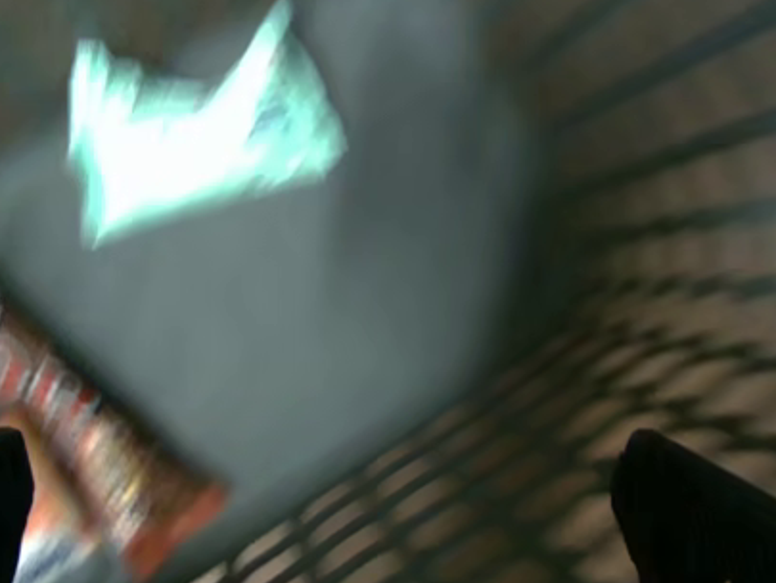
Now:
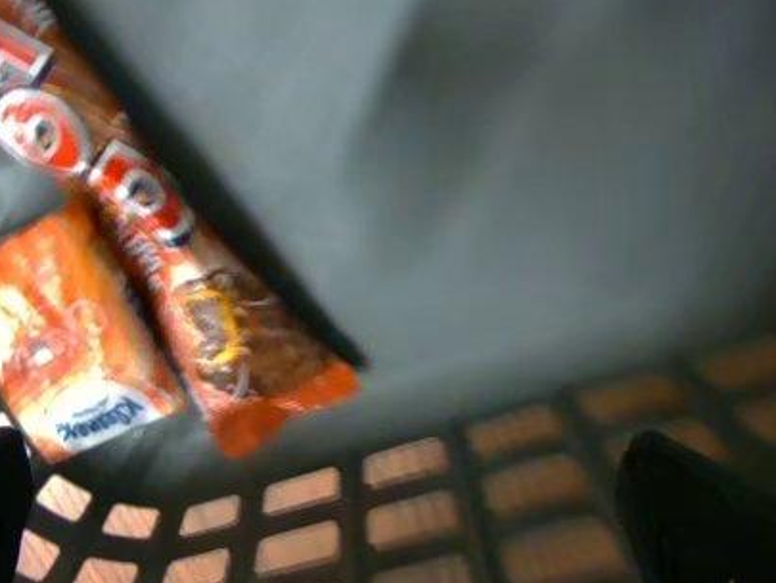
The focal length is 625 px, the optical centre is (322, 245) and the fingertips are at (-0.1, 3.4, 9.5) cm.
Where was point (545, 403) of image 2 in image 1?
[345, 482]
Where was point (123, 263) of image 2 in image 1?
[51, 450]
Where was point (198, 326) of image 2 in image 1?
[108, 475]
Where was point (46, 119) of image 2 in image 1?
[1, 349]
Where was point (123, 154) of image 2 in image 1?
[52, 364]
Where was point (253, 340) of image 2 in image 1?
[151, 474]
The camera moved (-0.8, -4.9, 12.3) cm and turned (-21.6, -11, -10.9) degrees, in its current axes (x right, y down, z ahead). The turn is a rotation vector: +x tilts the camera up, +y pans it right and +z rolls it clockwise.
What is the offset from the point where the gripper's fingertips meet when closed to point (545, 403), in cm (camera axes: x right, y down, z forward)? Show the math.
Match in image 1: (345, 482)
Lens distortion: small
Without the rotation = (345, 482) rotated by (21.6, 11, 10.9) degrees = (441, 250)
Shift in y = 250 - 403 = -153 px
Pixels from centre = 250 - 245 = 5 px
Depth = (focal length * move down - pixels from centre * move ahead) / shift = (625 * (-4.9) - 5 * 12.3) / (-153) = (-3062.5 - 61.5) / (-153) = -3124 / (-153) = 20.4 cm
Right of the camera = (x - centre x) * depth / focal length = (545 - 322) * 20.4 / 625 = 7.3 cm
Down from the camera = (y - centre y) * depth / focal length = (403 - 245) * 20.4 / 625 = 5.2 cm
Offset = (right, down, depth) - fingertips = (7.3, 5.2, 20.4) - (-0.1, 3.4, 9.5) = (7.4, 1.8, 10.9) cm
If I closed now, would that point be between the fingertips? no
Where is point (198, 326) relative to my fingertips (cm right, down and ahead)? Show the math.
Match in image 1: (108, 475)
Lens distortion: small
Without the rotation = (108, 475) rotated by (21.6, 11, 10.9) degrees = (229, 197)
Shift in y = 197 - 326 = -129 px
Pixels from centre = 197 - 245 = -48 px
Depth = (focal length * move down - pixels from centre * move ahead) / shift = (625 * (-4.9) - (-48) * 12.3) / (-129) = (-3062.5 - (-590.4)) / (-129) = -2472.1 / (-129) = 19.2 cm
Right of the camera = (x - centre x) * depth / focal length = (198 - 322) * 19.2 / 625 = -3.8 cm
Down from the camera = (y - centre y) * depth / focal length = (326 - 245) * 19.2 / 625 = 2.5 cm
Offset = (right, down, depth) - fingertips = (-3.8, 2.5, 19.2) - (-0.1, 3.4, 9.5) = (-3.7, -0.9, 9.7) cm
If I closed now, would that point be between the fingertips? no
